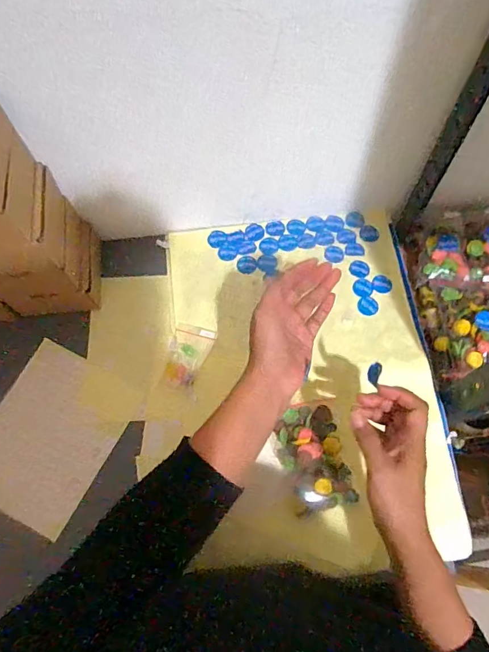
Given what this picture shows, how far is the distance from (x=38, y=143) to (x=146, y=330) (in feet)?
0.781

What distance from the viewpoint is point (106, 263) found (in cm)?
69.3

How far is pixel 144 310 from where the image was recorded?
1.970 feet

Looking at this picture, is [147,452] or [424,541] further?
[147,452]

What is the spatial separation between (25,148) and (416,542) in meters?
0.543

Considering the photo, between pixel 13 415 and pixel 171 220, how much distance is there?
33.0cm

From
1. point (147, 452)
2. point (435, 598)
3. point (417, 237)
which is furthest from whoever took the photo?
point (417, 237)

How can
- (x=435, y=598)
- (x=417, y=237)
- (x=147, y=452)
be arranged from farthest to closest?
1. (x=417, y=237)
2. (x=147, y=452)
3. (x=435, y=598)

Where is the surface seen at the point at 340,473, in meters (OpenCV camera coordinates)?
(0.112, 0.171, 0.493)

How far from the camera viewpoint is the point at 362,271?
0.611 meters

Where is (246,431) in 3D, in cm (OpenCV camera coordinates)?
(0.2, 9.8, 40.3)

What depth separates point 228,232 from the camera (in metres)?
0.651

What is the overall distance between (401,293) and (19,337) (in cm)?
51.9

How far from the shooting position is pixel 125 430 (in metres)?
0.547

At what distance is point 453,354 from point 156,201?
439 millimetres

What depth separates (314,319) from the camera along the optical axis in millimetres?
477

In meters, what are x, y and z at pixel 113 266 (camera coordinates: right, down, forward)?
(-0.202, -0.090, 0.700)

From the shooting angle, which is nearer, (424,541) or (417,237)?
(424,541)

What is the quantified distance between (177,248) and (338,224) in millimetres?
232

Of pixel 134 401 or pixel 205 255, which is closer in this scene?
pixel 134 401

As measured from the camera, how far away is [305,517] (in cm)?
48.3

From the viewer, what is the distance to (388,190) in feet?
1.981

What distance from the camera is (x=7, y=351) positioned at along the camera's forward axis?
0.601m
